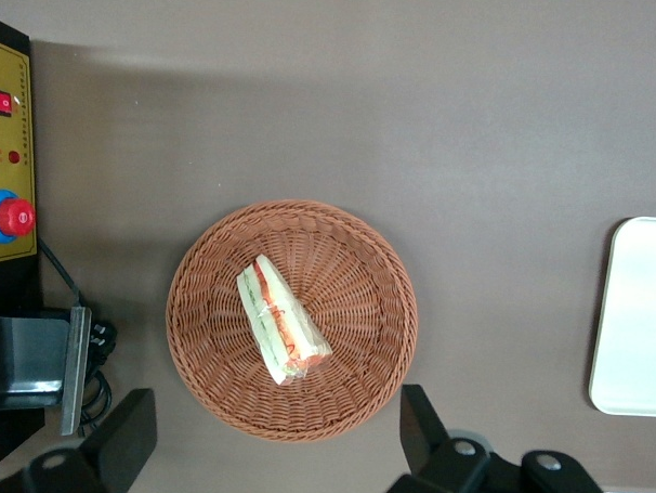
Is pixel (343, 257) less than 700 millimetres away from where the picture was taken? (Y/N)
Y.

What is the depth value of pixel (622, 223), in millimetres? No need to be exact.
In camera coordinates, pixel (622, 223) has a depth of 527 millimetres.

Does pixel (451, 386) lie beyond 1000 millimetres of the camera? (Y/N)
N.

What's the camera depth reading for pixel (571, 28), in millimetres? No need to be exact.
The estimated depth of pixel (571, 28) from the camera is 502 millimetres.

